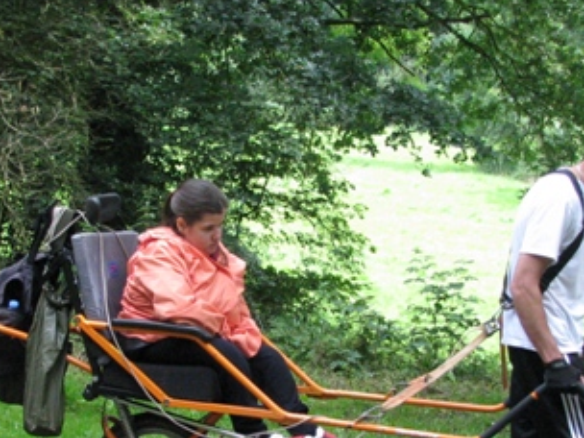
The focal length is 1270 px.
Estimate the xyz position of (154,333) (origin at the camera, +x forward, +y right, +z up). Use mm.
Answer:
(5438, -592, -493)

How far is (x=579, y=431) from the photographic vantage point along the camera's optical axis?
506cm

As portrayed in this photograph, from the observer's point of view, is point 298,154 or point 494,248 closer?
point 298,154

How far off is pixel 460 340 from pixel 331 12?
373 cm

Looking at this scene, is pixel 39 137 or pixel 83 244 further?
pixel 39 137

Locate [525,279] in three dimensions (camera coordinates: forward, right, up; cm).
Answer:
(501, 90, -24)

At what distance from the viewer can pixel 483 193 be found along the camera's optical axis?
32693mm

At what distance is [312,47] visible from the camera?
12.8 m

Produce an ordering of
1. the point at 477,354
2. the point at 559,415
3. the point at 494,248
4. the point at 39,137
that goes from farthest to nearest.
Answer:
the point at 494,248, the point at 477,354, the point at 39,137, the point at 559,415

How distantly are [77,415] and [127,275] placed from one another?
300 centimetres

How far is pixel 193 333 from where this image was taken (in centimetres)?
534

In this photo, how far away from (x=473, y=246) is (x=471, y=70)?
36.0ft

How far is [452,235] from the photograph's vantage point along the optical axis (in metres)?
27.0

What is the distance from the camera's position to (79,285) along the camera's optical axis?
5.63 m

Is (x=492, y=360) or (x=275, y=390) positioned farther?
(x=492, y=360)

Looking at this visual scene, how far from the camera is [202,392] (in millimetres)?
5436

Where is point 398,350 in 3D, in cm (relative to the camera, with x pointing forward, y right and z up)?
(1268, 106, -131)

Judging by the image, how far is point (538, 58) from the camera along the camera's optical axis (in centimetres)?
1500

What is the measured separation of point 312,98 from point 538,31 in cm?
361

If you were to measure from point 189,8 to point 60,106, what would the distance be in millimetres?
1712

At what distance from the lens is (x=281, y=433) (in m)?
5.38

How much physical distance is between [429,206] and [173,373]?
2518 centimetres

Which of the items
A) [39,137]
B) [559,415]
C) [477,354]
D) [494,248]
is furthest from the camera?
[494,248]
